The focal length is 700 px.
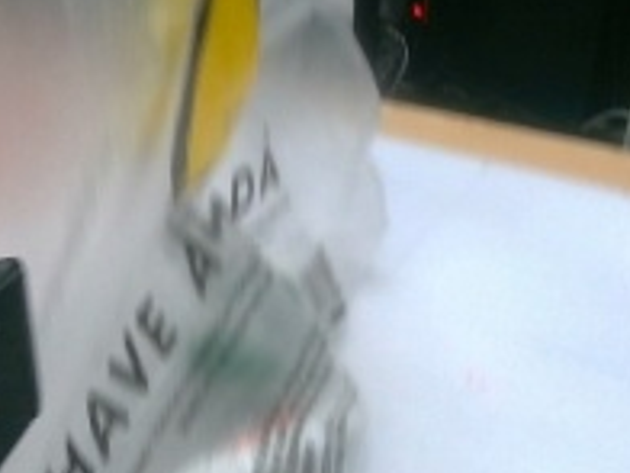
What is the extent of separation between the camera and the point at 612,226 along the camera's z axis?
0.320 metres

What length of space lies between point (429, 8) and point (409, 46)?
11.4 centimetres

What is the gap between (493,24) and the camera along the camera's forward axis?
5.959 ft

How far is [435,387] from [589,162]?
0.731 ft

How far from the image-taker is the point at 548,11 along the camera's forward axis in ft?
5.531

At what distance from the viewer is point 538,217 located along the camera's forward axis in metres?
0.334

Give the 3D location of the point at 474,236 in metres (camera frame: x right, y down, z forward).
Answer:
(0.074, 0.000, 0.330)

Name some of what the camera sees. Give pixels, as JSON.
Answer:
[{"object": "printed bag wall", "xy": [184, 278]}]

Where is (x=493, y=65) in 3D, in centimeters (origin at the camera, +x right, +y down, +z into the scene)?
(46.5, -44.4, 185.3)

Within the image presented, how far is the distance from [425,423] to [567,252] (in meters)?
0.113

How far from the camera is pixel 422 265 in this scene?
31.7 centimetres

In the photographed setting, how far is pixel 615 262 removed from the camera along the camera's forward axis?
30.0cm

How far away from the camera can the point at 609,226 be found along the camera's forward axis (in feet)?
1.051

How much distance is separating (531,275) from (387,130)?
0.610 ft

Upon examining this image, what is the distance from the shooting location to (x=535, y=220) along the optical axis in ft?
1.093
